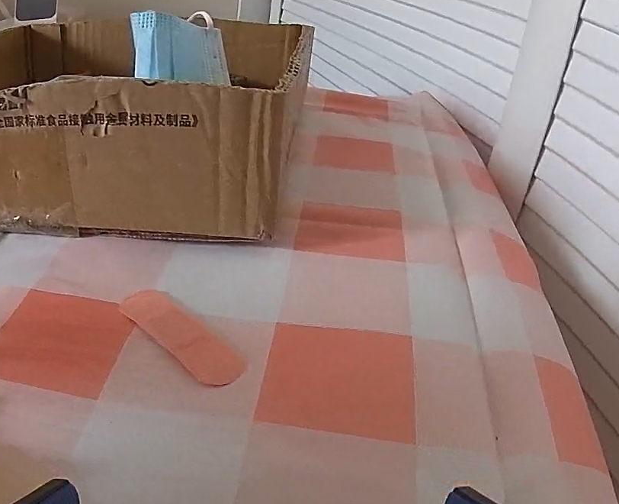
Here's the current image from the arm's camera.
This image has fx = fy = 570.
depth reading for pixel [259, 83] - 0.472 m
depth reading for pixel [117, 413] - 0.181 m
depth reading for pixel [360, 212] - 0.321 m
